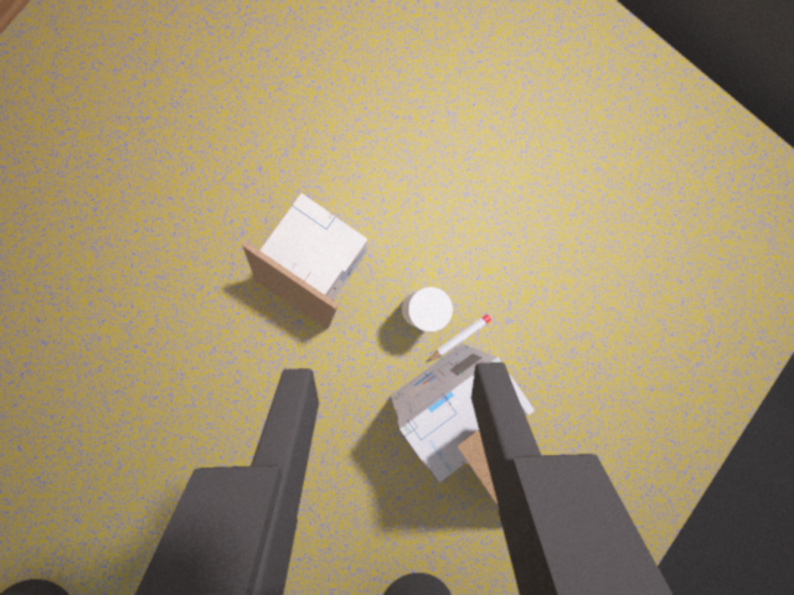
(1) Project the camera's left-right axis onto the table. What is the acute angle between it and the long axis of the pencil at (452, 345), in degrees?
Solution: Around 35 deg
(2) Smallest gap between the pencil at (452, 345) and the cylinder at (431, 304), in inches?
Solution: Around 1 inch
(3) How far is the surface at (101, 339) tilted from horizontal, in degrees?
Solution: Around 0 deg
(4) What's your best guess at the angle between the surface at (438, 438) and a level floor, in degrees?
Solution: Around 0 deg
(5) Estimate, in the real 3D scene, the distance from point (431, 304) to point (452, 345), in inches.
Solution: Around 3 inches
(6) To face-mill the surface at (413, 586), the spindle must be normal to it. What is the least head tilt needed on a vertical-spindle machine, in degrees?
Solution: Around 90 deg
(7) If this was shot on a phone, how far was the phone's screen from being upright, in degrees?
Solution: Around 85 deg
